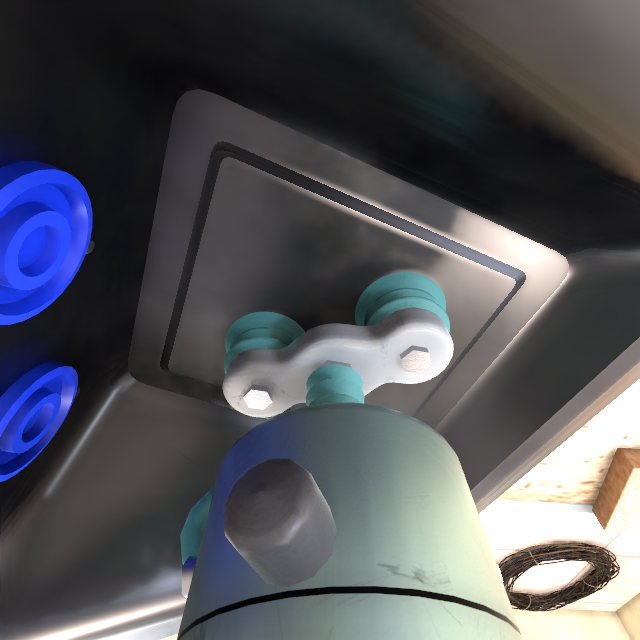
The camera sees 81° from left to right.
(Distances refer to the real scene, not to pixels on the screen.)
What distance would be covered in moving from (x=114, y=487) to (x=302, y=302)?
0.290 feet

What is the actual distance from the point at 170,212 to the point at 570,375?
0.451 ft

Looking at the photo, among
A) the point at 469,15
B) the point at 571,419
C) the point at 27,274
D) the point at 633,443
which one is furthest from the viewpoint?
the point at 633,443

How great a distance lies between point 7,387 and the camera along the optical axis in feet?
0.266

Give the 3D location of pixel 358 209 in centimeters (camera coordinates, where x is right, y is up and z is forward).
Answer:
(1.1, 3.2, 10.8)

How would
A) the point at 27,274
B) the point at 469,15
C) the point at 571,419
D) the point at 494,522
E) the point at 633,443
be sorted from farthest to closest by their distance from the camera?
the point at 494,522
the point at 633,443
the point at 571,419
the point at 27,274
the point at 469,15

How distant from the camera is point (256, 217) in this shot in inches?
4.29

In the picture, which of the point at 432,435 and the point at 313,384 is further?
the point at 313,384

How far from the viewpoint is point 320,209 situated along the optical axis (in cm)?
10.8

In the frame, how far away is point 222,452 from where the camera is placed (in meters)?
0.146

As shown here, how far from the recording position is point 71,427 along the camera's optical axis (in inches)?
4.84

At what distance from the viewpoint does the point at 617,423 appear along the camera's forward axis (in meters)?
0.219

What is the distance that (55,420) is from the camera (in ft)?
0.335

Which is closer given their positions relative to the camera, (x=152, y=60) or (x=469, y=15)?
(x=469, y=15)

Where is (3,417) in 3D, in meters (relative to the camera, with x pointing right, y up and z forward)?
(-0.065, -0.020, 0.077)

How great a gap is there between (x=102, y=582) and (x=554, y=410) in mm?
154

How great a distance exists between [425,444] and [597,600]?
2859 mm

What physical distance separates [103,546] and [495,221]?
0.155 metres

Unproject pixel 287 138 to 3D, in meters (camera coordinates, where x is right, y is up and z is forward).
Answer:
(-0.009, 0.048, 0.099)

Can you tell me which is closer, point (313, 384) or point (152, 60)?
point (152, 60)

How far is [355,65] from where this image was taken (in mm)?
60

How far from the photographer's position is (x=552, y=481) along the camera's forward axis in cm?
25.0

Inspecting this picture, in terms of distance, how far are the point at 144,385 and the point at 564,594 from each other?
2573 mm
